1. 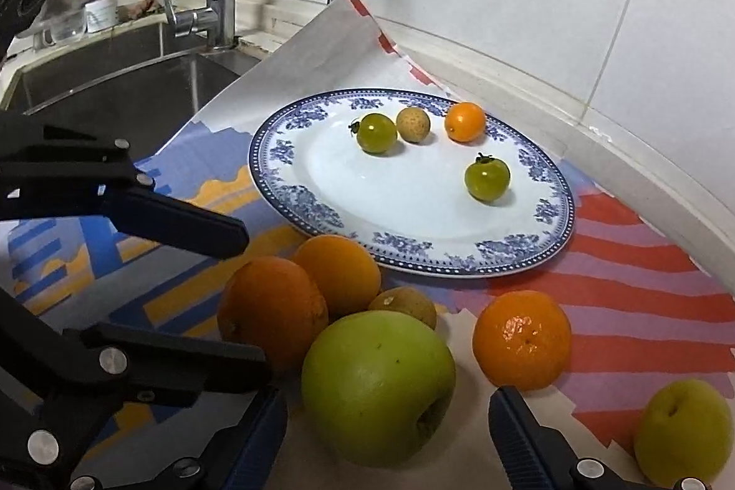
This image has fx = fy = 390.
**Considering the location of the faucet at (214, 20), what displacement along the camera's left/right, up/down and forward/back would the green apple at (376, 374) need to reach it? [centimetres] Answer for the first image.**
24.3 centimetres left, 40.2 centimetres up, 30.4 centimetres forward

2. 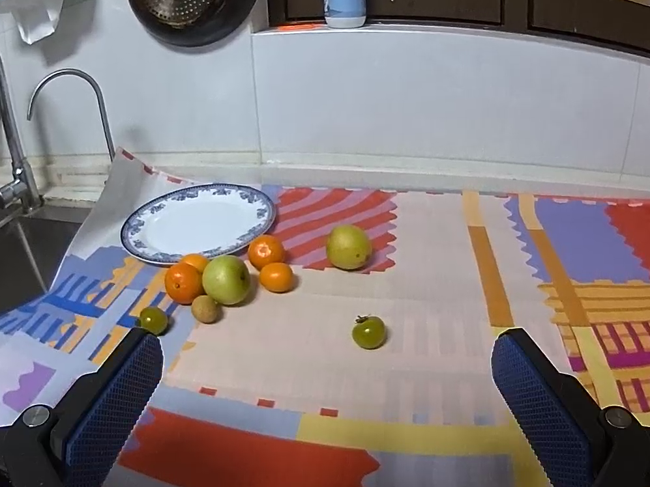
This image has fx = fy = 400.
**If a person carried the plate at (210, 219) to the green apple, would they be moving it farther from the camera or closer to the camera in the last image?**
closer

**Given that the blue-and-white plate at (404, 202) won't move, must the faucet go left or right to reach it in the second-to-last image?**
right

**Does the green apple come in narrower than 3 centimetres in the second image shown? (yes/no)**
no

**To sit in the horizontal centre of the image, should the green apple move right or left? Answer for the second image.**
right

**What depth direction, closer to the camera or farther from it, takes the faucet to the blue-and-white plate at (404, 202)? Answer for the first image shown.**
closer

